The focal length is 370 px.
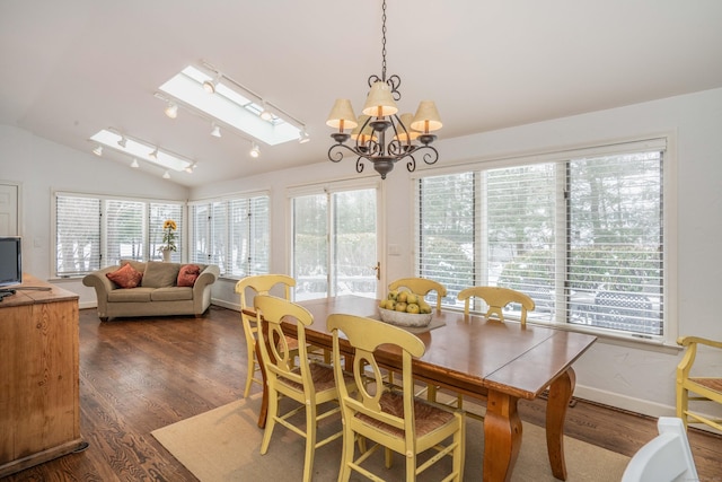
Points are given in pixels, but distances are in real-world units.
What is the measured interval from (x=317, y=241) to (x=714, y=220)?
3.96 meters

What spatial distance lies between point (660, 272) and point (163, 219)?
25.3 feet

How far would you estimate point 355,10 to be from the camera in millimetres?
2318

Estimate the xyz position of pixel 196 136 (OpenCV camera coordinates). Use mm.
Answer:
(-2181, -1394, 4922)

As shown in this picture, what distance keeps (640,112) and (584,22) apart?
1.02 m

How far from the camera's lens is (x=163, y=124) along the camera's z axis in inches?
185

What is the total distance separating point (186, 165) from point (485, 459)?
6.49 metres

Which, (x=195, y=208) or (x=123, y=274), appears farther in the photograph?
(x=195, y=208)

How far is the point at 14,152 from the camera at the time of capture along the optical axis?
18.4 feet

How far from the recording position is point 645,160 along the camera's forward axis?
2.70 metres

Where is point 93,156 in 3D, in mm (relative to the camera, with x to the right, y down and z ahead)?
(-4699, -1484, 6496)

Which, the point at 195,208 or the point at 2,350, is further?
the point at 195,208

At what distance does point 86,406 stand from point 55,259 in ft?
15.2

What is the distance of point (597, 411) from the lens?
279 centimetres

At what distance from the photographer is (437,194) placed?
3.80m

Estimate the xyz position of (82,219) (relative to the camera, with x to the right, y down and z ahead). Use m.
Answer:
(-4.85, -0.37, 6.46)

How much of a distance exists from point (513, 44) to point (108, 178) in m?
7.02

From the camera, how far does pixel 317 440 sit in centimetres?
238

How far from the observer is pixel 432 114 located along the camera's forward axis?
1967 mm

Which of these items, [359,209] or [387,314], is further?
[359,209]

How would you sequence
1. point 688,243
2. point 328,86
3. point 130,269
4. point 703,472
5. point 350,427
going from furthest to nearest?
point 130,269 > point 328,86 > point 688,243 > point 703,472 > point 350,427

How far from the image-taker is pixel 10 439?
2.05 m

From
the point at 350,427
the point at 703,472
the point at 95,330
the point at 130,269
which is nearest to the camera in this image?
the point at 350,427
